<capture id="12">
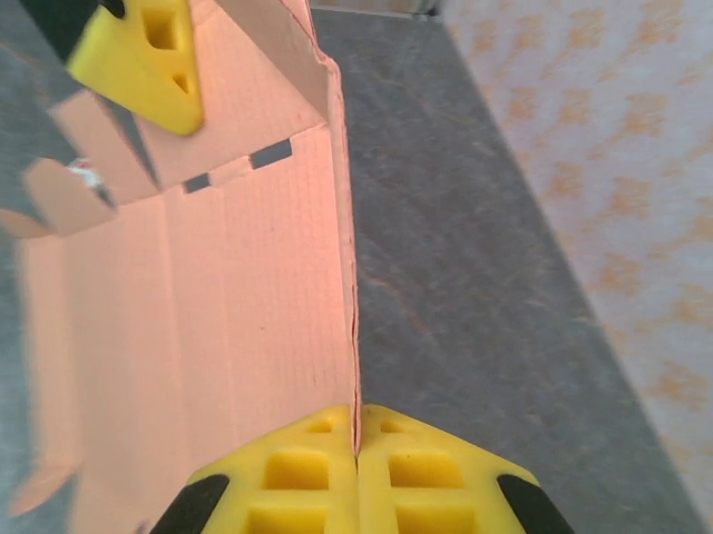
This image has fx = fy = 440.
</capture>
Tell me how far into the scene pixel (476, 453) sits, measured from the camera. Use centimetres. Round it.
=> 7 cm
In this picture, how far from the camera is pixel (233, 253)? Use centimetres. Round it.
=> 15 cm
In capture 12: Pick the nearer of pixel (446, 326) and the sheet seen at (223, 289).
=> the sheet seen at (223, 289)
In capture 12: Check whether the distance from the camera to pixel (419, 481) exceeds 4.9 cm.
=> yes
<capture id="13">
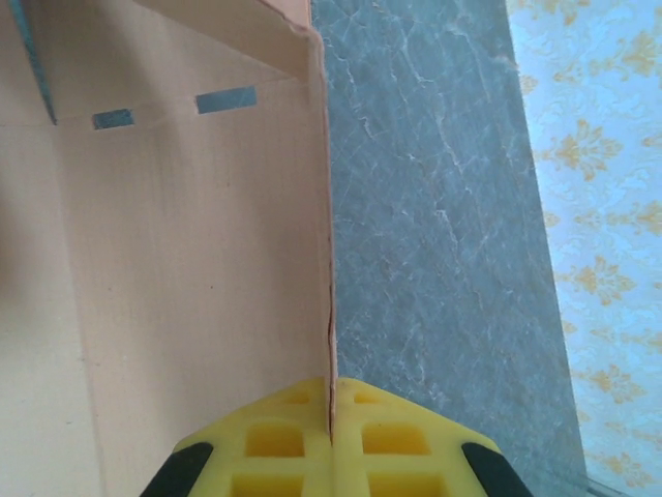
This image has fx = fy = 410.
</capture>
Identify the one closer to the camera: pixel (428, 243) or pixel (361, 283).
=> pixel (361, 283)
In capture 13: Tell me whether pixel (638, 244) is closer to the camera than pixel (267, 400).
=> no
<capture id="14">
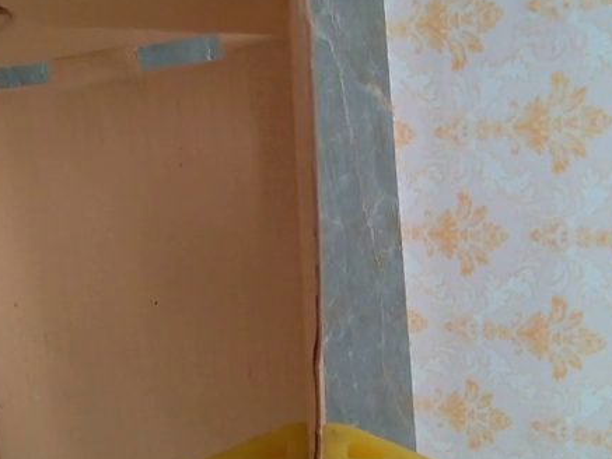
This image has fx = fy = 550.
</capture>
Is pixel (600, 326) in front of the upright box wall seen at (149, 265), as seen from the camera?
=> no
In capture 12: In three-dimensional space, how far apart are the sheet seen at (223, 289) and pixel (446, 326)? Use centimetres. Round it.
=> 36 cm
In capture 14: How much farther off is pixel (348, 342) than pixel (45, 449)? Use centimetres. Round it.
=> 19 cm
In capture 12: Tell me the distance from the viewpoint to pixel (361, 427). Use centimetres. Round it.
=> 8 cm
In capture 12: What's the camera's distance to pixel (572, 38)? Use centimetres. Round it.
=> 56 cm
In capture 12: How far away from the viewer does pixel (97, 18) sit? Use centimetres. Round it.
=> 11 cm
